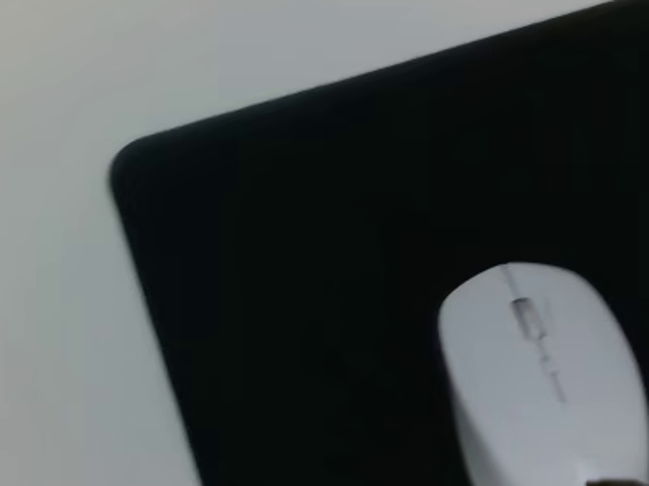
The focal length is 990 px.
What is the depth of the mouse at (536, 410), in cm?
29.7
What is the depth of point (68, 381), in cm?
33.4
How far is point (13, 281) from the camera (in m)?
0.340
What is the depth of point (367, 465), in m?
0.328
